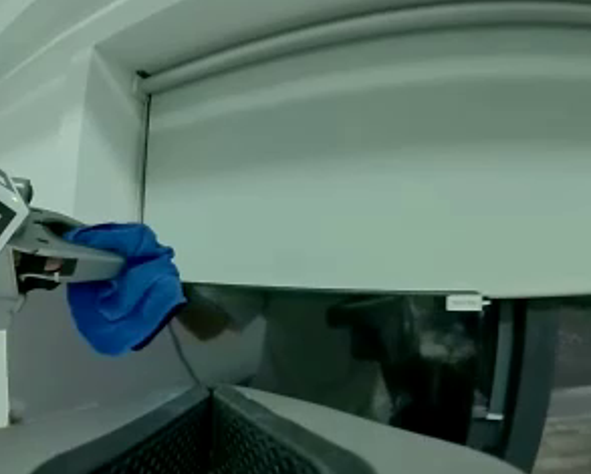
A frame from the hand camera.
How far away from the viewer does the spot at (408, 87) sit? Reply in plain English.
The camera is 62.6 centimeters from the spot at (408, 87).
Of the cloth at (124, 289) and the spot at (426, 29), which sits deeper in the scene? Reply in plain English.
The spot at (426, 29), by depth.
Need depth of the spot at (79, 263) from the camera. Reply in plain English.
Looks like 22.5 centimeters.
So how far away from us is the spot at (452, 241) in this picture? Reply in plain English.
It's 58.0 centimeters away.
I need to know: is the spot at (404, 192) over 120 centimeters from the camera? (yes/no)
No.
